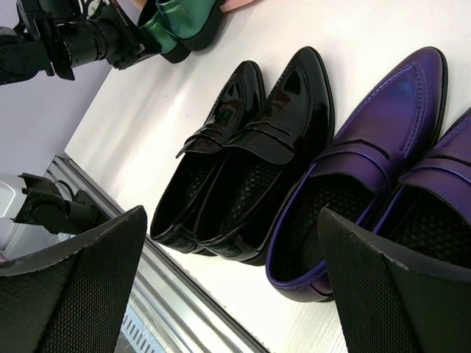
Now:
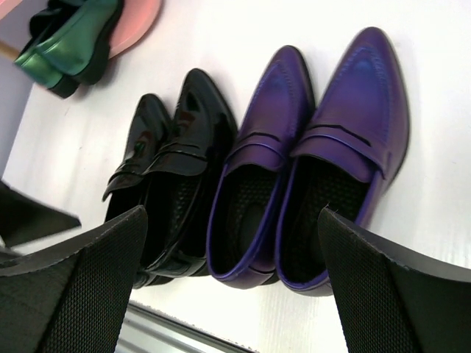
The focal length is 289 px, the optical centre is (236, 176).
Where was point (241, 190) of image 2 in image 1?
[321, 195]
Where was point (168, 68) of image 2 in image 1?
[277, 38]
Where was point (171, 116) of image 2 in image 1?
[267, 92]
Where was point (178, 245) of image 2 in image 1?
[239, 230]
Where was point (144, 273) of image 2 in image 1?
[194, 242]
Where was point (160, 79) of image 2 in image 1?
[265, 49]
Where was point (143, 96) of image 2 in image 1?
[243, 62]
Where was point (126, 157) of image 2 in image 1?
[208, 121]
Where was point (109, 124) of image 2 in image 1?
[200, 81]
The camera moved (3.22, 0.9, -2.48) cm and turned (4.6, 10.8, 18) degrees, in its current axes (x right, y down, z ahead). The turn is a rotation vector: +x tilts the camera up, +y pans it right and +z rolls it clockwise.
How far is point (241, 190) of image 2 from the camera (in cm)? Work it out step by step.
Match in image 1: (321, 195)
Lens distortion: small
With the camera's turn undone = (321, 195) rotated by (-4.6, -10.8, -18) degrees = (271, 199)
Shift in x = 271 − 241 = 30 px
Pixels from centre = 271 − 236 = 35 px
Depth = (focal length × move right − pixels from centre × move ahead) ÷ shift = (289 × 3.22 − 35 × (-2.48)) ÷ 30 = (930.58 − (-86.8)) ÷ 30 = 1017.38 ÷ 30 = 33.9 cm
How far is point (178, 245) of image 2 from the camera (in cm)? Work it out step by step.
Match in image 1: (239, 230)
Lens distortion: small
With the camera's turn undone = (239, 230) rotated by (-4.6, -10.8, -18) degrees = (205, 260)
Shift in x = 205 − 178 = 27 px
Pixels from centre = 205 − 236 = -31 px
Depth = (focal length × move right − pixels from centre × move ahead) ÷ shift = (289 × 3.22 − (-31) × (-2.48)) ÷ 27 = (930.58 − 76.88) ÷ 27 = 853.7 ÷ 27 = 31.6 cm
